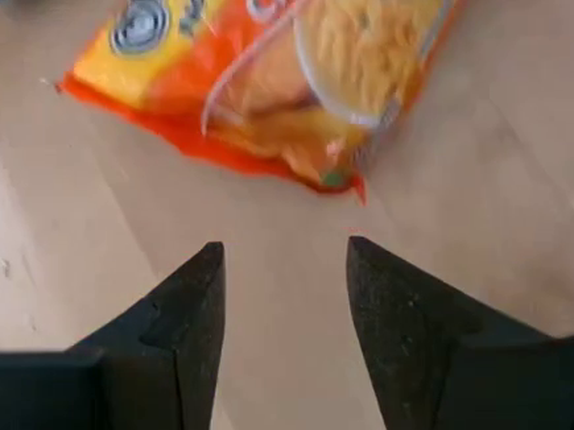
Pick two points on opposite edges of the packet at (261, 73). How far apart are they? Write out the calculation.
Real span: about 12.3 cm
Endpoints: (69, 73), (426, 73)
Span in pixels = 426 - 69 = 357 px
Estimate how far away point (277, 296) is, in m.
0.166
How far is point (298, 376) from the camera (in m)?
0.161
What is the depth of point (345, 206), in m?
0.160
